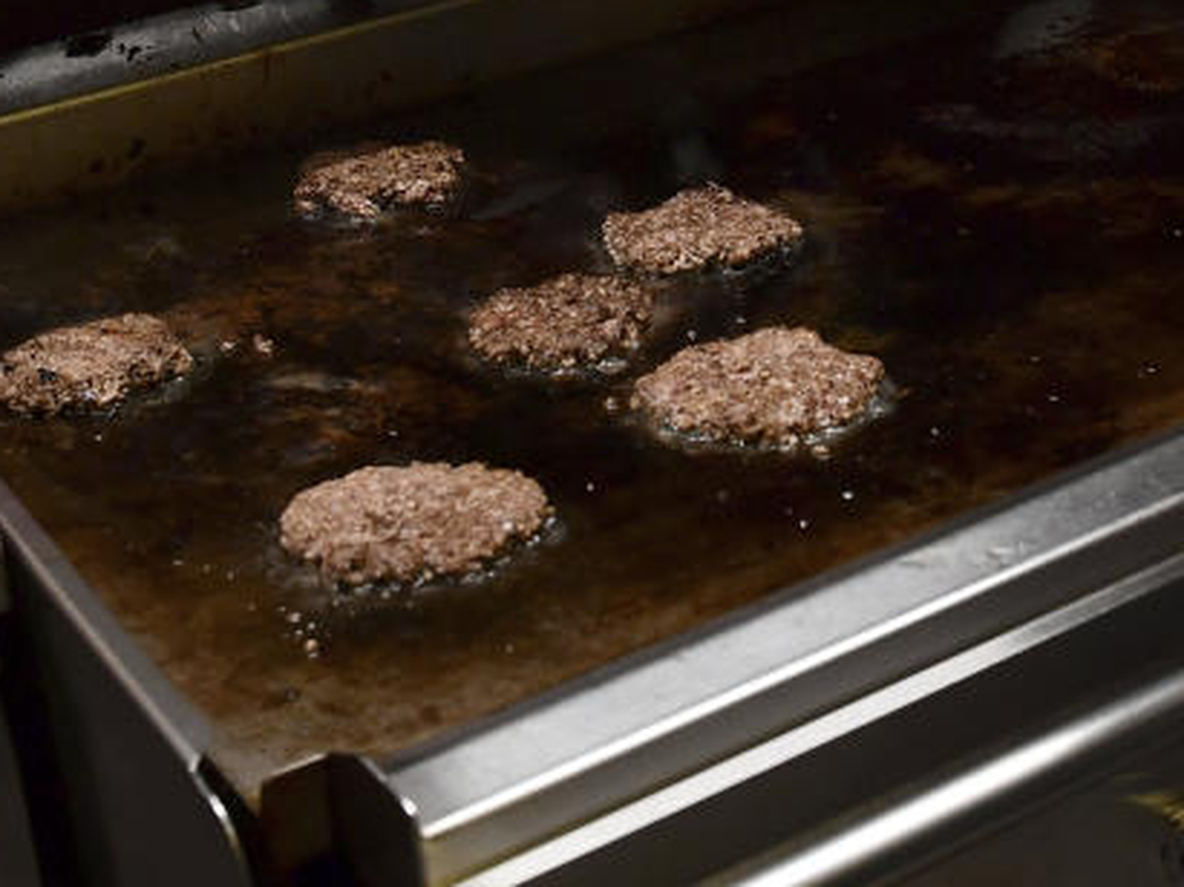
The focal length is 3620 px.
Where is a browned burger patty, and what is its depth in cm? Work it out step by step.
Position in the image: (413, 522)
Edges: (283, 537), (551, 505)
Size in the image = sqrt((551 - 283)^2 + (537 - 505)^2) = 270 px
Real size ≈ 11.5 cm
Depth = focal length * real size / size in the image = 3620 * 11.5 / 270 = 154.2 cm
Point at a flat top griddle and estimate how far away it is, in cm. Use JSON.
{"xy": [949, 251], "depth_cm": 178.5}
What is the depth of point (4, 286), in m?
1.788
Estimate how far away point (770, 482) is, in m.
1.585
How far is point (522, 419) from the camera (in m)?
1.650
